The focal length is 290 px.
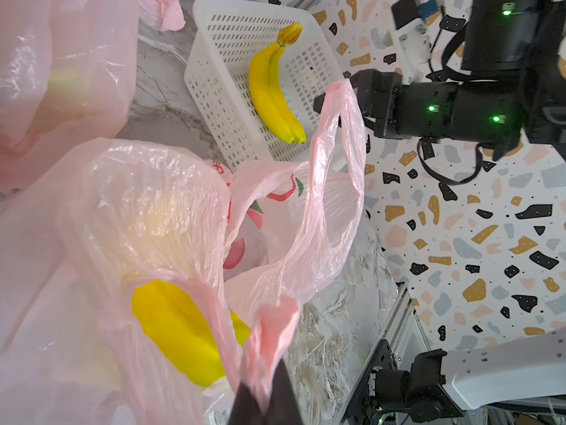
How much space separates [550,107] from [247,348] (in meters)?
0.307

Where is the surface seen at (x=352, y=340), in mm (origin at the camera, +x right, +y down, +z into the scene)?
(128, 224, 568)

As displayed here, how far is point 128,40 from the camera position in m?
0.216

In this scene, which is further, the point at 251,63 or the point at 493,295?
the point at 493,295

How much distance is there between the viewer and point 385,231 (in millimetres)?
809

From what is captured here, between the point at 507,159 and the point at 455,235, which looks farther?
the point at 455,235

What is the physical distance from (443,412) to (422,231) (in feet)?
1.261

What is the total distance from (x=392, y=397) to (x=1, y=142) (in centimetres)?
60.4

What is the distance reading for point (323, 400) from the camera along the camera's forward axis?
467mm

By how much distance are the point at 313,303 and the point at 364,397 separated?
183mm

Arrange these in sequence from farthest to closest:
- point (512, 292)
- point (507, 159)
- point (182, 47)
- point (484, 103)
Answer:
point (512, 292) > point (507, 159) > point (182, 47) > point (484, 103)

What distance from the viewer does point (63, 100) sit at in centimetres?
19.2

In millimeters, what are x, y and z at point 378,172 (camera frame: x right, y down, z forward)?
(244, -97, 776)

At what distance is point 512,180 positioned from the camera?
64.1 centimetres

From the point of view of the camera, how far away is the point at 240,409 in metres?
0.072

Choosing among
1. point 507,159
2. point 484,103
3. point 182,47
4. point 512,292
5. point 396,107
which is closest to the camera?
point 484,103

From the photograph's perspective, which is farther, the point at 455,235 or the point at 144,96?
the point at 455,235

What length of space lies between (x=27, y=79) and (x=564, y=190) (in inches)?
32.48

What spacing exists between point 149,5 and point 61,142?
138 millimetres

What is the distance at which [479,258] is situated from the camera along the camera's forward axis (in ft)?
2.335

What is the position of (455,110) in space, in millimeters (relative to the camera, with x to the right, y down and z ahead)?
(167, -93, 295)

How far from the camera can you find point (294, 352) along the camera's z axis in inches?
17.65

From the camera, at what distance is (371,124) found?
0.331m
